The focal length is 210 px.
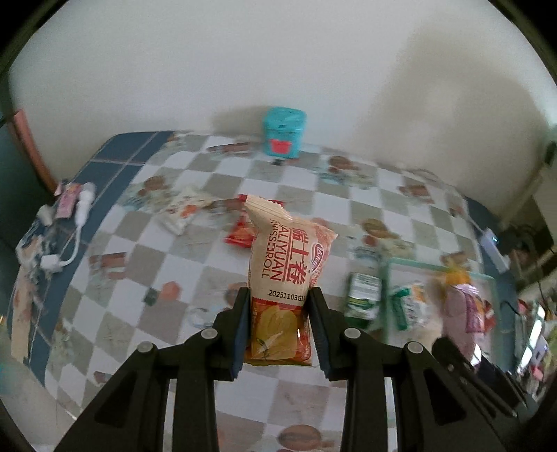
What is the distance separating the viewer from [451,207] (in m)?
0.39

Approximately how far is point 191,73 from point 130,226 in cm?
36.2

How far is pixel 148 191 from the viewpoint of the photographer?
356mm

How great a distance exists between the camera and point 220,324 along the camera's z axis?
0.08 metres

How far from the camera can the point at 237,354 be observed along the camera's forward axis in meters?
0.07

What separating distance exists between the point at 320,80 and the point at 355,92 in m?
0.07

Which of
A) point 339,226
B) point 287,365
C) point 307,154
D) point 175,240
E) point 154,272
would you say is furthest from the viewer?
point 307,154

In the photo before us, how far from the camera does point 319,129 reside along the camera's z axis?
42.2 centimetres

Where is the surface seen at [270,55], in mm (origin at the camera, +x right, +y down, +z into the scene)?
(-14, -362, 305)

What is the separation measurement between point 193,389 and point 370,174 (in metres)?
0.47

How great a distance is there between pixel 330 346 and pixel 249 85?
478mm

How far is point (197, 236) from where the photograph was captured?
0.31 meters

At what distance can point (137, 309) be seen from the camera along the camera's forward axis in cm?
24.0

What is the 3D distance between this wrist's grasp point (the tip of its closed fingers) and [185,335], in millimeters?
177

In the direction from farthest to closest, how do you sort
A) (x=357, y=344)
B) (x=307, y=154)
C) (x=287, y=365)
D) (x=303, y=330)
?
1. (x=307, y=154)
2. (x=287, y=365)
3. (x=303, y=330)
4. (x=357, y=344)

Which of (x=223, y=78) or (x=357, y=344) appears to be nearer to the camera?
(x=357, y=344)

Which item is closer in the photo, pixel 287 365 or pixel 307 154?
pixel 287 365

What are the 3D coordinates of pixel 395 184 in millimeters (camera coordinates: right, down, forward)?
(258, -119, 406)

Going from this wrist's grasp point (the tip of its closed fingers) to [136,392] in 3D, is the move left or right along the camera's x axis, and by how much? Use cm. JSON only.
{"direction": "left", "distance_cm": 4.4}

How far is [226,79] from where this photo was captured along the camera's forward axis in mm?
359

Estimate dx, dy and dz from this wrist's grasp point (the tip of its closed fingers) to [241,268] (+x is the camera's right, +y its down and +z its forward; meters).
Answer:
(-0.049, 0.006, 0.158)

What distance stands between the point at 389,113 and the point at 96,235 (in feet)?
2.08

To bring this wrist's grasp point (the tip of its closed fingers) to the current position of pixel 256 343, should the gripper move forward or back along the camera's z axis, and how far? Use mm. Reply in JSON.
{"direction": "back", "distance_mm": 35}

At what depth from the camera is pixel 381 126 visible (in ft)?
1.24

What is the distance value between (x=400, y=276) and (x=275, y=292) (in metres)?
0.27

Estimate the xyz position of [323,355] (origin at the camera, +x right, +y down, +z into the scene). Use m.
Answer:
(0.018, 0.047, 0.075)
